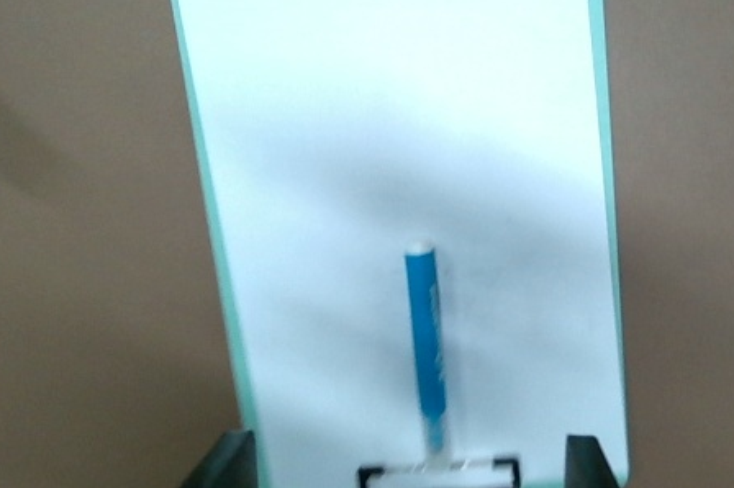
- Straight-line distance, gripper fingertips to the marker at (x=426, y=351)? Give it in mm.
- 180 mm
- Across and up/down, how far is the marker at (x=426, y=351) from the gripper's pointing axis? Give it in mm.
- left by 4 mm and down by 27 mm
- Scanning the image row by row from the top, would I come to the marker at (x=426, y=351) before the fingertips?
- yes
